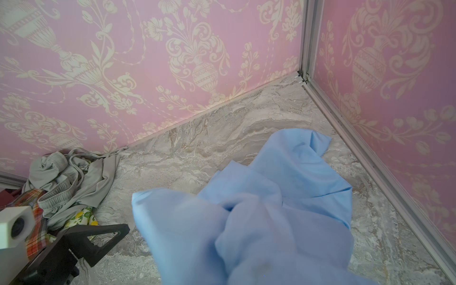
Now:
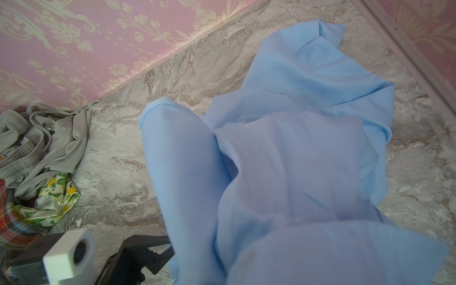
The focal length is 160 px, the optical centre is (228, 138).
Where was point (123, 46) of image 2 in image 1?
[158, 112]
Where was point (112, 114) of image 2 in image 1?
[138, 160]
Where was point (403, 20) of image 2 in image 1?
[344, 112]
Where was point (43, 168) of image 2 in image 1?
[75, 202]
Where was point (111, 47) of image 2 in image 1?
[149, 112]
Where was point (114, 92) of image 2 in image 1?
[141, 142]
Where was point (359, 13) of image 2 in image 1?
[316, 106]
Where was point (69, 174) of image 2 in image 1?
[93, 209]
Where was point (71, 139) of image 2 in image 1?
[101, 178]
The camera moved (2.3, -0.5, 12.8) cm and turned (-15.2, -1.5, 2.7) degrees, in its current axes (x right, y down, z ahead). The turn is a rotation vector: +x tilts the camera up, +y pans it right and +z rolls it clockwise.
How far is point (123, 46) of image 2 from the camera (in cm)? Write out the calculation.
Same point in image 1: (158, 112)
Lens distortion: small, but non-square pixels can throw off triangulation
Depth by eye ~ 40.5 cm
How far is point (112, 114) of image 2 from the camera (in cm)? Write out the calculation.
Same point in image 1: (138, 160)
Lens distortion: small
Without the rotation = (138, 160) rotated by (15.2, 1.5, -2.7) degrees = (144, 121)
Disparity in x = 144 - 112 = 32 px
Pixels from centre = 144 - 228 = -84 px
Depth = (focal length * move right - pixels from centre * move ahead) / disparity = (160 * 2.3 - (-84) * 12.8) / 32 = (368 - (-1075.2)) / 32 = 1443.2 / 32 = 45.1 cm
